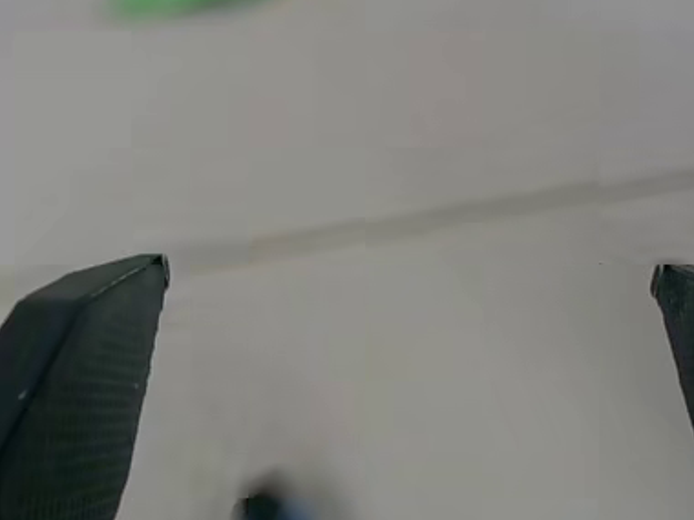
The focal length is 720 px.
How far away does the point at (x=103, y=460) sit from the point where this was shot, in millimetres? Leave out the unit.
79
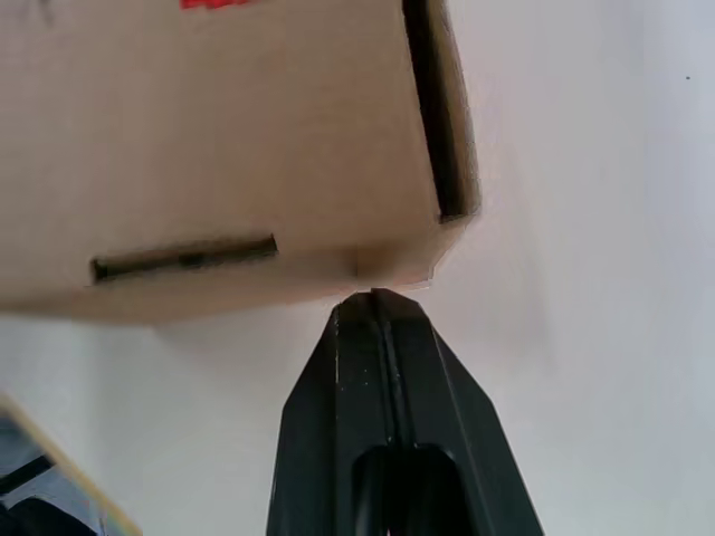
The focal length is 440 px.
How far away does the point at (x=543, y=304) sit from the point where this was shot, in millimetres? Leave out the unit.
137
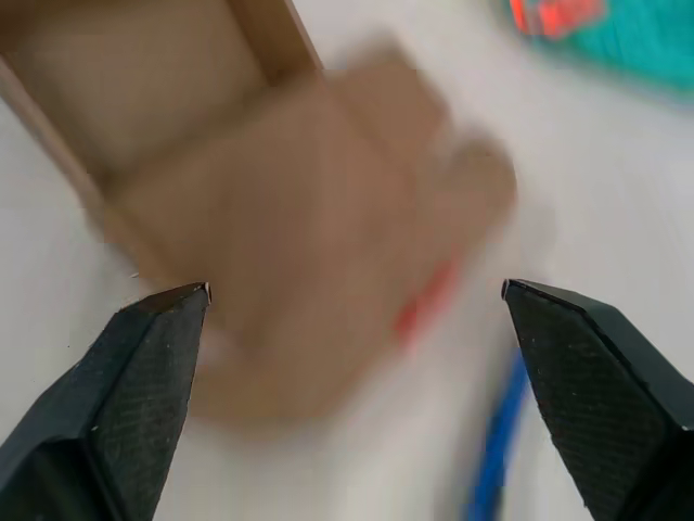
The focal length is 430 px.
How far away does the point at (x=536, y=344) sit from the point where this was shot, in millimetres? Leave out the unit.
88
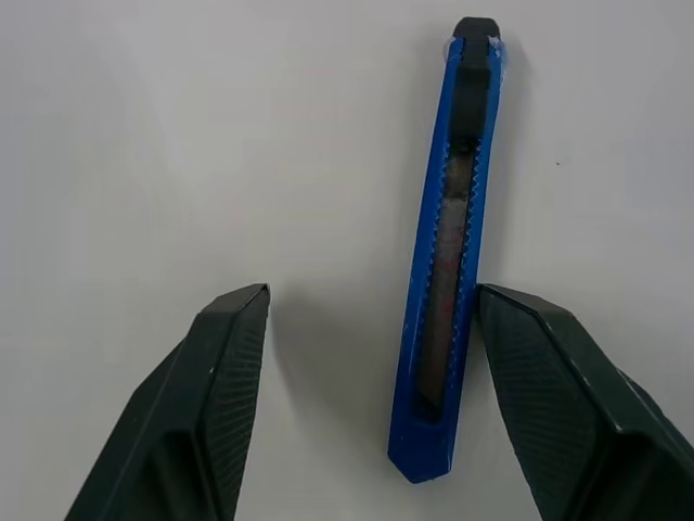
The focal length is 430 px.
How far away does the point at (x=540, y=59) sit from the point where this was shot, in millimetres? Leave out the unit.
104
